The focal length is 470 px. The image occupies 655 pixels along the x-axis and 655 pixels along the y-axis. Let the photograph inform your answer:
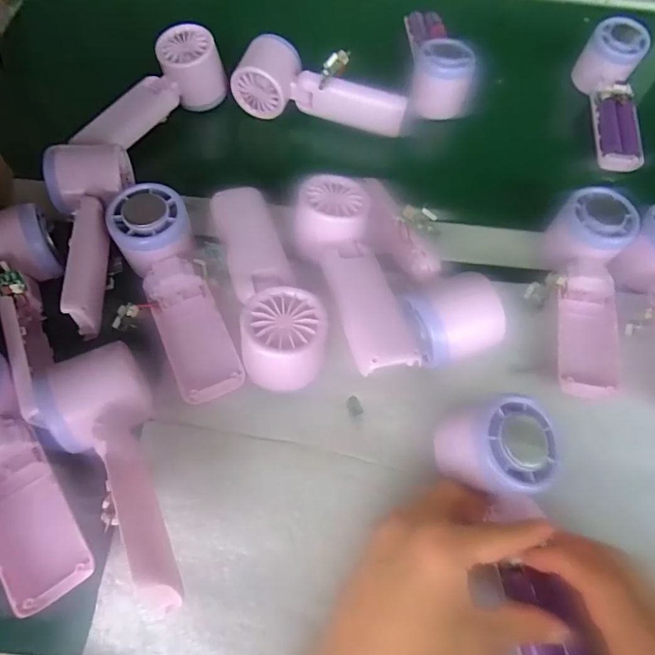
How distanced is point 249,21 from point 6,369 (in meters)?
0.518

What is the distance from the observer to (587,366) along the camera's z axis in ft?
1.122

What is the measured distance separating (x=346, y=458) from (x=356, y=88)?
13.11 inches

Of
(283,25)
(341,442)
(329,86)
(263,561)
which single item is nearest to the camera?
(263,561)

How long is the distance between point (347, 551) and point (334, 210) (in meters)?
0.227

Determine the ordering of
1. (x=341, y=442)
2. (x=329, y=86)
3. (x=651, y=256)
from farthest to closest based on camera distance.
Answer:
1. (x=329, y=86)
2. (x=651, y=256)
3. (x=341, y=442)

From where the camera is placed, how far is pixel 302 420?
32.2 centimetres

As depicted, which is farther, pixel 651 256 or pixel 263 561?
pixel 651 256

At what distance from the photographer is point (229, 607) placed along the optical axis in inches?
10.65

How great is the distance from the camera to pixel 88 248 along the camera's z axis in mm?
326

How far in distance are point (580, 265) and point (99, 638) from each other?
1.321 feet

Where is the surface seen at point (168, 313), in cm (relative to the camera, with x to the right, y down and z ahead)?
(-11.5, -1.0, 33.9)

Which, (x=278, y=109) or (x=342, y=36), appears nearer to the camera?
(x=278, y=109)

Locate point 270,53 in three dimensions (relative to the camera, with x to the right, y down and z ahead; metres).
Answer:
(-0.053, -0.257, 0.442)

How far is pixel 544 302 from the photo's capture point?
0.359m

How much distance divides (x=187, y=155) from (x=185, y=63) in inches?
3.75

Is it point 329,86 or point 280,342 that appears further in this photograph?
point 329,86

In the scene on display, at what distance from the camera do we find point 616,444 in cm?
32.5

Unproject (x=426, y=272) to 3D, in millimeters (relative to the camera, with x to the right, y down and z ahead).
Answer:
(71, -39, 337)

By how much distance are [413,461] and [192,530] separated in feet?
0.470

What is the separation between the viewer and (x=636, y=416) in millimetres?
325

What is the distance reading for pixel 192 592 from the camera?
27.4 cm

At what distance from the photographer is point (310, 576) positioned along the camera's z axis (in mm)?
279
